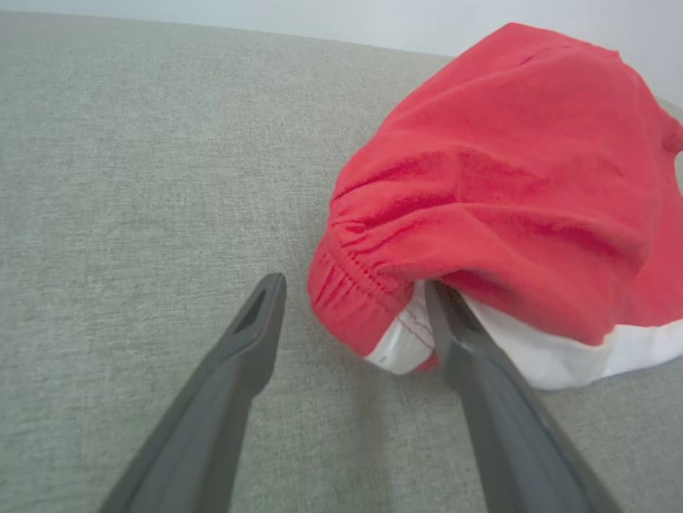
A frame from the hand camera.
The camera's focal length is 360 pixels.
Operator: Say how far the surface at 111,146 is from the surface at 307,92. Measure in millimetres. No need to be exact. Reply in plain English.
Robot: Best guess: 132 millimetres.
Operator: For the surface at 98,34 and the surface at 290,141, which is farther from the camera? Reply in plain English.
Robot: The surface at 98,34 is further away.
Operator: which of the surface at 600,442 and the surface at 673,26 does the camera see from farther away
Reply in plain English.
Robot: Farther: the surface at 673,26
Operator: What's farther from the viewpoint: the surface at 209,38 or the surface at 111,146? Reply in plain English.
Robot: That's the surface at 209,38.
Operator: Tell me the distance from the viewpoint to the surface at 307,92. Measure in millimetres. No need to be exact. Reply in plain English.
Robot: 251 millimetres or so.
